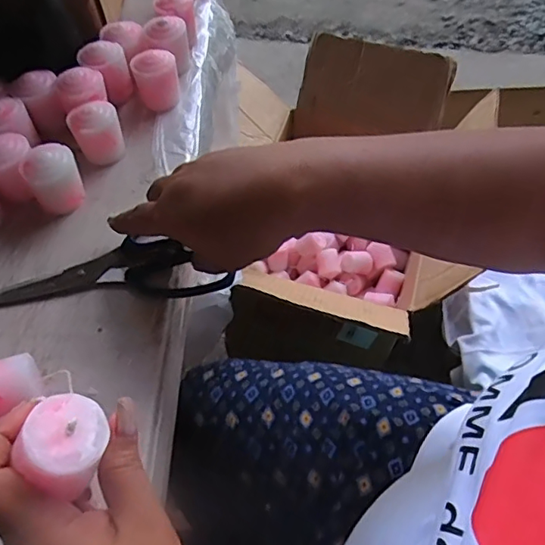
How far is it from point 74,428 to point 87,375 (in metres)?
0.116

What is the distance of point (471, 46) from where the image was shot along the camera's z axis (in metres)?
1.825

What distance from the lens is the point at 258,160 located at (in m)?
0.291

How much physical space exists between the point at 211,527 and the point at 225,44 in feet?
1.572

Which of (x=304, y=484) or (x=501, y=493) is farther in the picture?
(x=304, y=484)

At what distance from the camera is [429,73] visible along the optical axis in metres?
0.873

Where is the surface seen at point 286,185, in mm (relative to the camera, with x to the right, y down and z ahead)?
(7, -46, 282)

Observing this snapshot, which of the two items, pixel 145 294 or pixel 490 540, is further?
pixel 145 294

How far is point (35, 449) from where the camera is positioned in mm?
209

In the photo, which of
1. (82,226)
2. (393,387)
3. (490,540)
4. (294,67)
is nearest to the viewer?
(490,540)

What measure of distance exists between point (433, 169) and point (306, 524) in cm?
28.4

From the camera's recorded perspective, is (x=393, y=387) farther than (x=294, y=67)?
No

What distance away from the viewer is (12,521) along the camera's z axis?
208 mm

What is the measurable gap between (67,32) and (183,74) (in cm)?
10.1

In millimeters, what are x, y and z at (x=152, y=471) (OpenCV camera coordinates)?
(-69, 115, 305)

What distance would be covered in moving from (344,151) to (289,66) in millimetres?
1567

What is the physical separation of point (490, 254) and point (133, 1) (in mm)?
467

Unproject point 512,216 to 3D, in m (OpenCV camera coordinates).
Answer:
(0.143, -0.033, 0.315)

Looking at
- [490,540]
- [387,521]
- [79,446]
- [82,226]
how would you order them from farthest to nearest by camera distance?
1. [82,226]
2. [387,521]
3. [79,446]
4. [490,540]

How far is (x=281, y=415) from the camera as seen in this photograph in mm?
459

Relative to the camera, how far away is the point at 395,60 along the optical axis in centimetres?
86.8

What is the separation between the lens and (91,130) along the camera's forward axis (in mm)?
405

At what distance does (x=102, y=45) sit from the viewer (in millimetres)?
441
